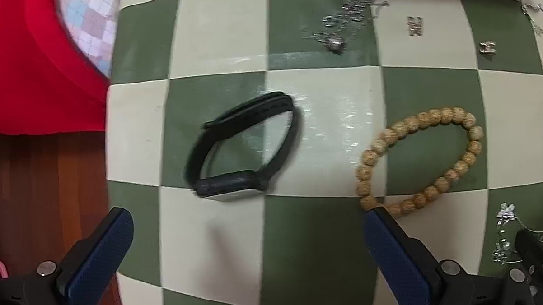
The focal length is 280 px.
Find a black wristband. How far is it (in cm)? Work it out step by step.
Position in the image: (269, 105)
Opposite edges: (220, 194), (267, 94)
Size in pixels = sqrt((267 - 220)**2 + (194 - 94)**2) = 110 px
Physical size ~ 6.5 cm
Depth = focal length * physical size / size in pixels = 280 * 6.5 / 110 = 16.5 cm
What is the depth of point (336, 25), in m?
0.17
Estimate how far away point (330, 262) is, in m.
0.15
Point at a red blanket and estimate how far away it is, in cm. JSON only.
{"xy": [19, 76], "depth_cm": 31.2}
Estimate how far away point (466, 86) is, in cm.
13.9
